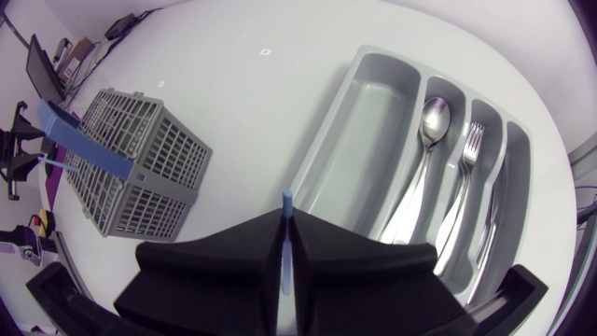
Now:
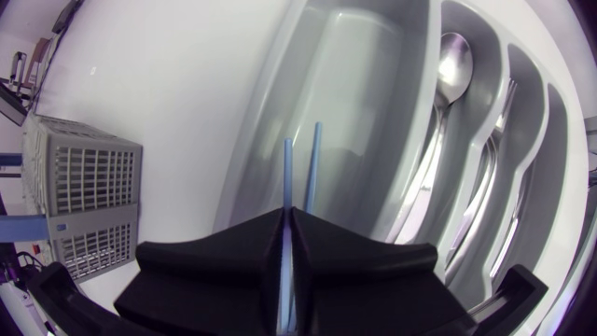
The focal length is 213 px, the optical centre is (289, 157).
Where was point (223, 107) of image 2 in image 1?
[287, 134]
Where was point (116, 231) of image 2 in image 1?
[174, 203]
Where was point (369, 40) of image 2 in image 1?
[384, 104]
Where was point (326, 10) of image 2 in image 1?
[361, 82]
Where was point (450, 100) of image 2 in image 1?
[433, 140]
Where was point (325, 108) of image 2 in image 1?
[354, 143]
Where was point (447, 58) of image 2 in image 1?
[432, 113]
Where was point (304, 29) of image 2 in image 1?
[349, 92]
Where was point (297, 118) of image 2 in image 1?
[337, 146]
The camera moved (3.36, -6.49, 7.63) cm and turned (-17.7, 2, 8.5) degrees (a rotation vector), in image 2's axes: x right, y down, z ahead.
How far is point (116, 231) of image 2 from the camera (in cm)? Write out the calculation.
In image 1: (174, 203)
Lens distortion: too large to triangulate
Depth ≈ 15.3 cm
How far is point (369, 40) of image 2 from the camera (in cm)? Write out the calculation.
In image 1: (384, 104)
Lens distortion: too large to triangulate
Depth ≈ 14.8 cm
